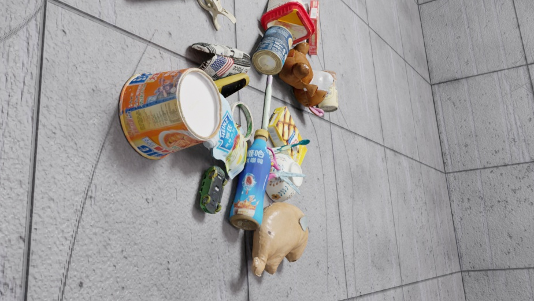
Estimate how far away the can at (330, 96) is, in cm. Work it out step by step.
Opposite edges: (333, 71), (327, 112)
Physical size: about 12.1 cm
Size in pixels = sqrt((333 - 327)^2 + (112 - 71)^2) = 41 px
Focal length: about 530 px
Depth = focal length * physical size / size in pixels = 530 * 12.1 / 41 = 156.4 cm
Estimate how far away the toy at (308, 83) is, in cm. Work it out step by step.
Opposite edges: (287, 54), (337, 108)
Physical size: about 19.3 cm
Size in pixels = sqrt((337 - 287)^2 + (108 - 54)^2) = 74 px
Depth = focal length * physical size / size in pixels = 530 * 19.3 / 74 = 138.2 cm
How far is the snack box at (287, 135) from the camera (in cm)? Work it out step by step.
Opposite edges: (274, 110), (301, 164)
Physical size: about 14.8 cm
Size in pixels = sqrt((301 - 274)^2 + (164 - 110)^2) = 60 px
Depth = focal length * physical size / size in pixels = 530 * 14.8 / 60 = 130.7 cm
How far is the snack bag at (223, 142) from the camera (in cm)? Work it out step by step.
Opposite edges: (221, 96), (233, 179)
Physical size: about 15.9 cm
Size in pixels = sqrt((233 - 221)^2 + (179 - 96)^2) = 84 px
Depth = focal length * physical size / size in pixels = 530 * 15.9 / 84 = 100.3 cm
